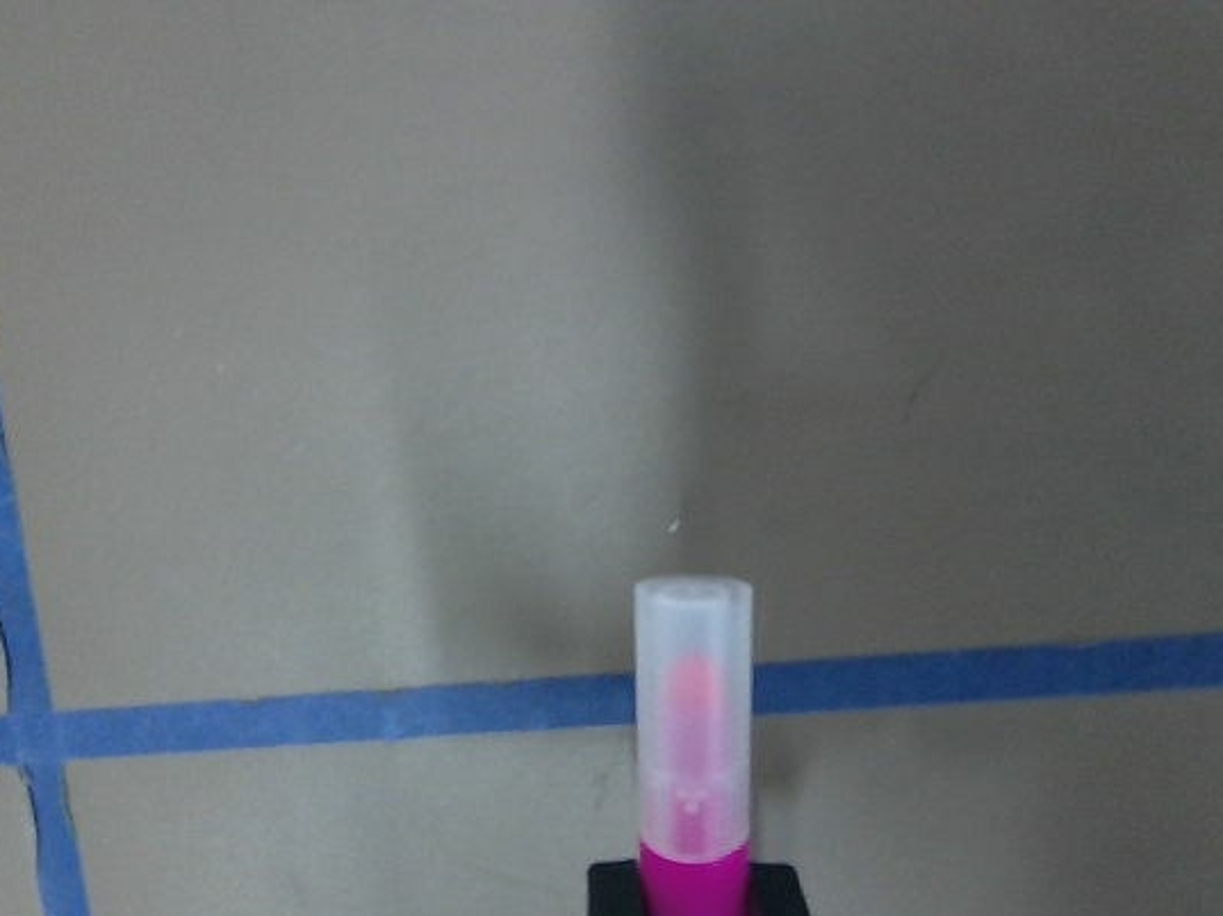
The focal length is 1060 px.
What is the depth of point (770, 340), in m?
0.185
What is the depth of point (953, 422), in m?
0.185
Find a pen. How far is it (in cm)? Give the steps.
Location: (691, 620)
Endpoints: (641, 835), (748, 835)
Apparent size = 748 - 641 = 107 px
Physical size ~ 1.5 cm
Depth = focal length * physical size / apparent size = 1060 * 1.5 / 107 = 14.9 cm
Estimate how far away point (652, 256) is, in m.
0.184
